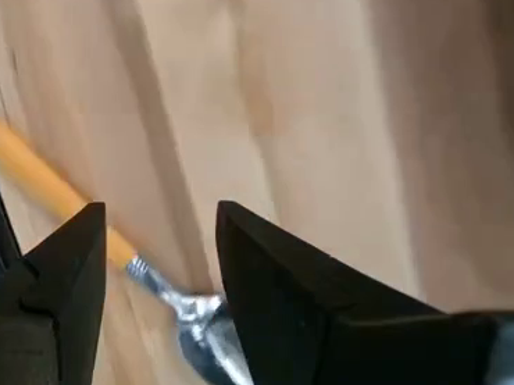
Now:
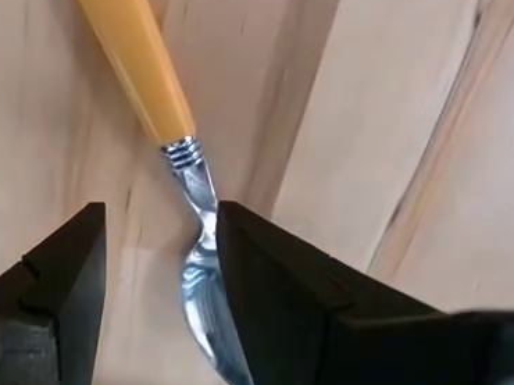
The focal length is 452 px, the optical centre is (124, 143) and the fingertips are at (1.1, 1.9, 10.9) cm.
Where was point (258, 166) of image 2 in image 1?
[189, 260]
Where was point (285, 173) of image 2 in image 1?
[207, 259]
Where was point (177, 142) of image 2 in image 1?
[131, 261]
